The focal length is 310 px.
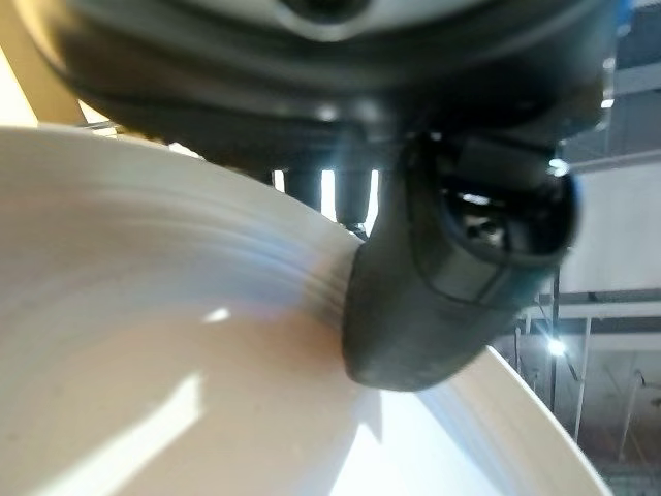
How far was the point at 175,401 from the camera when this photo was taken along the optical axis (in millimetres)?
83

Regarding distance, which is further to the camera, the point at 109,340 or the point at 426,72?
the point at 109,340

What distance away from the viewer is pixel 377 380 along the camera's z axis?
0.080 m

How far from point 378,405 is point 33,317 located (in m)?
0.090

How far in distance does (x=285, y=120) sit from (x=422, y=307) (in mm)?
43

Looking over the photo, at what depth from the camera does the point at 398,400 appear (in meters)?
0.098

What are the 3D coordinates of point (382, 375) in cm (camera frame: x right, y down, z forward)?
(0.9, 2.8, 7.7)

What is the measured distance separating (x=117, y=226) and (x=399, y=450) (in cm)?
9.9

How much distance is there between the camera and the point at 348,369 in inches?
3.34

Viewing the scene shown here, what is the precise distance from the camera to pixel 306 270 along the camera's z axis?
8.7 centimetres

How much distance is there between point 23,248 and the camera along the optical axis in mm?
67

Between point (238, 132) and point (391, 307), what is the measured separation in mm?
46

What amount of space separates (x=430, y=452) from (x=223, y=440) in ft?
0.199

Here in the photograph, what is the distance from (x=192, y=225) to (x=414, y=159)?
5.8 cm

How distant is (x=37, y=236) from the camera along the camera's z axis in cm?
6.7

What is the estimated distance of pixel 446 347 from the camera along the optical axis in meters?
0.063

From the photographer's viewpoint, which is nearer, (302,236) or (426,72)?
(426,72)

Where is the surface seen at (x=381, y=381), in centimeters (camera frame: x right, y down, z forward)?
(1.0, 3.0, 8.0)

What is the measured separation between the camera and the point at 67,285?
7.4cm

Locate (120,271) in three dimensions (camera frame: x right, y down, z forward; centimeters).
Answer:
(-5.7, 0.2, 8.0)
